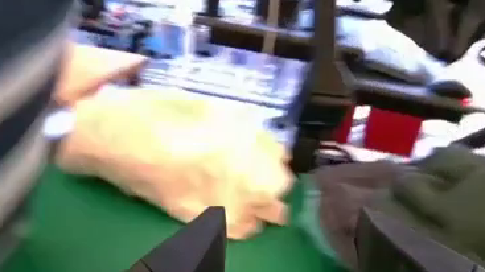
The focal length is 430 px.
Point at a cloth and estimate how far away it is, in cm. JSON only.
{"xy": [172, 143], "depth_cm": 53.9}
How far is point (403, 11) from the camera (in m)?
0.350
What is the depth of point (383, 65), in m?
1.051
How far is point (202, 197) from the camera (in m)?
0.523
